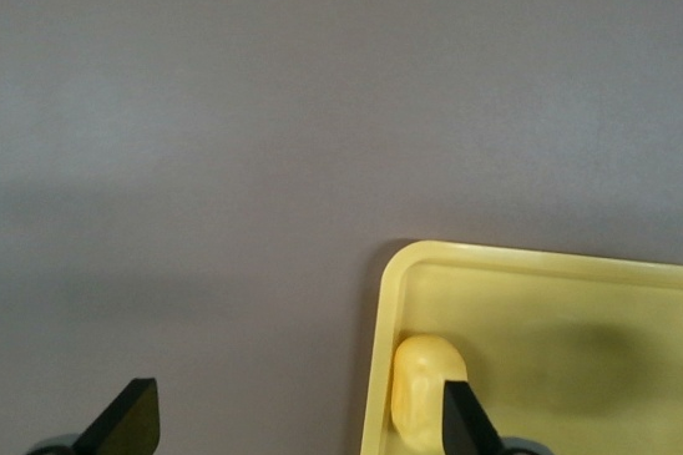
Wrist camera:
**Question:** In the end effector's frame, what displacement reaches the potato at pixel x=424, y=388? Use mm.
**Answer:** 80 millimetres to the right, then 76 millimetres down, then 195 millimetres forward

